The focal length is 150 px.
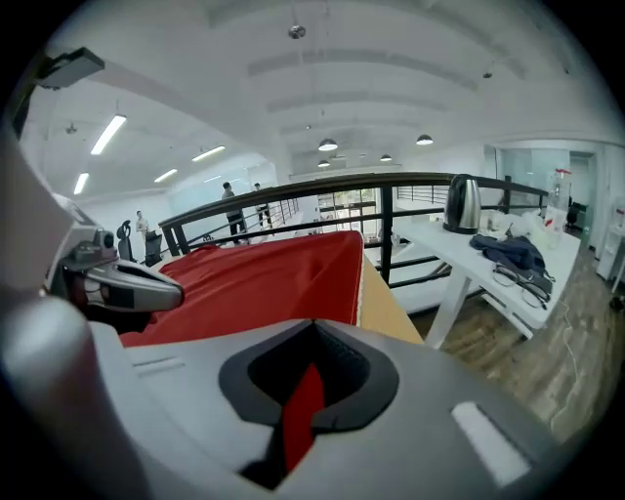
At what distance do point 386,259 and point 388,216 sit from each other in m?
0.285

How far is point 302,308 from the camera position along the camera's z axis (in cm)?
26.0

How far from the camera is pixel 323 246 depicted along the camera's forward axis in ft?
1.806

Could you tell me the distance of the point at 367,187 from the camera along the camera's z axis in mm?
731

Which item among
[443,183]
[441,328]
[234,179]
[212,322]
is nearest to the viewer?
[212,322]

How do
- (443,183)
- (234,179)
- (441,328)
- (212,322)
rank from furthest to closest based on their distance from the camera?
(234,179) > (443,183) > (441,328) > (212,322)

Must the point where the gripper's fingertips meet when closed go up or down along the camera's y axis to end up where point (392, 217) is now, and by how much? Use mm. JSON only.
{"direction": "up", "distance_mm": 233}

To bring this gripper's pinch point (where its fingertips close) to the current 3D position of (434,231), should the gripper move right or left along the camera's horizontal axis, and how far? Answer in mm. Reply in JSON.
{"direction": "right", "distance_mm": 491}

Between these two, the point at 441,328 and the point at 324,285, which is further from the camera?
the point at 441,328

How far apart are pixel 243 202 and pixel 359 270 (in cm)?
71.9

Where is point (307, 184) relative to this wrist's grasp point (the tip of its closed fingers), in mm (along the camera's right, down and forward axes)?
(-32, -383, 621)

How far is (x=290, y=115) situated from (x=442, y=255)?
516.4 centimetres

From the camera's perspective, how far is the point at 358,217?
0.824 metres

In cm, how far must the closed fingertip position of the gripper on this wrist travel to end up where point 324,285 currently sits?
20.9

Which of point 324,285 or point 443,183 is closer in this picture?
point 324,285

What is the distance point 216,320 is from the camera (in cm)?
25.4

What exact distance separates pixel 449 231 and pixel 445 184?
486 mm

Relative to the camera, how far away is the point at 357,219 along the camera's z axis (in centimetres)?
82.7

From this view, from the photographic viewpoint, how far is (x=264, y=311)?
273 millimetres

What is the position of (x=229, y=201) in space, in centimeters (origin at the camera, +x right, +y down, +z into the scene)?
(-48.5, -26.2, 74.8)

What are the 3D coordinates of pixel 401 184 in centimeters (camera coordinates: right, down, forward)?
(48.2, -35.3, 71.0)

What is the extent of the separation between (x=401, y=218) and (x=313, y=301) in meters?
0.799

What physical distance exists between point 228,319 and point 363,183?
0.793 metres

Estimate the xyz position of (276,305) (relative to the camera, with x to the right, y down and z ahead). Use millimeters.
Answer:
(-77, 117, 285)

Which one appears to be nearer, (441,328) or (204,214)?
(441,328)

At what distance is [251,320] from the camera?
0.250 metres

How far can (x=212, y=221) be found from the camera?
5.165 m
